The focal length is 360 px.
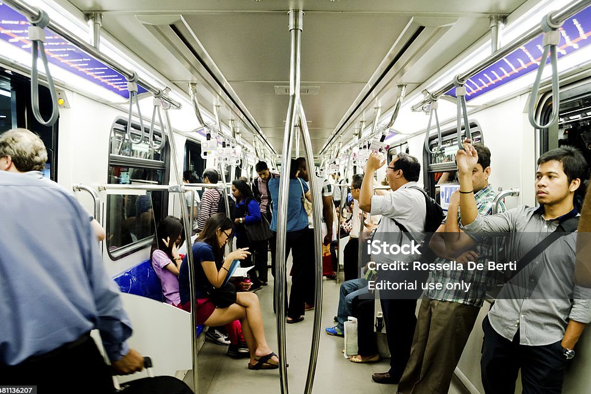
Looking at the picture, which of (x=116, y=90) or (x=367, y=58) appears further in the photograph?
(x=116, y=90)

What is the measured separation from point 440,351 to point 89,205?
8.07 feet

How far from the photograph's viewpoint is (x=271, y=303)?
4.01 m

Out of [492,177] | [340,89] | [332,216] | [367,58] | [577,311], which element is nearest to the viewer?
[577,311]

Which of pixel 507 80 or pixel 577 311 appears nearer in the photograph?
pixel 577 311

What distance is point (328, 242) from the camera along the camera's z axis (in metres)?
4.53

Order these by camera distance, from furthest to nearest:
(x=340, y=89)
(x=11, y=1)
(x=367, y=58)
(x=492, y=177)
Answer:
(x=492, y=177)
(x=340, y=89)
(x=367, y=58)
(x=11, y=1)

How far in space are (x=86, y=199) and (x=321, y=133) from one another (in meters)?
2.77

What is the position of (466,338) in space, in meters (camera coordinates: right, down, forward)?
(0.99, 0.82, 2.10)

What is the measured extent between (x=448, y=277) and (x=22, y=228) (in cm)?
201

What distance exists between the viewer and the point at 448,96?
9.12ft

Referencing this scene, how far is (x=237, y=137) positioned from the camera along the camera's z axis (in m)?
4.50

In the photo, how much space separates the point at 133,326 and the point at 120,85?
174 centimetres

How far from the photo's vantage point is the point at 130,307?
70.9 inches

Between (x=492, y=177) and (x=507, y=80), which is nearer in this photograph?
(x=507, y=80)

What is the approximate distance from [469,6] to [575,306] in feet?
4.35

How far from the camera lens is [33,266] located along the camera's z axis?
40.5 inches

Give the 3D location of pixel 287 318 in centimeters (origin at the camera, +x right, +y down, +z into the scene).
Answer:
(-8, 123, 370)

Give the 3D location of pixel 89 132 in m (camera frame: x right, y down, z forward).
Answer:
(-1.47, -0.46, 2.62)

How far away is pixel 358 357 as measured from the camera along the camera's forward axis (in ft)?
10.0

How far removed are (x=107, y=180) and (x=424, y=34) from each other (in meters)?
2.53

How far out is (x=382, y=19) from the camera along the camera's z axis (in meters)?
1.46

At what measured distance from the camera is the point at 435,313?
2126 mm
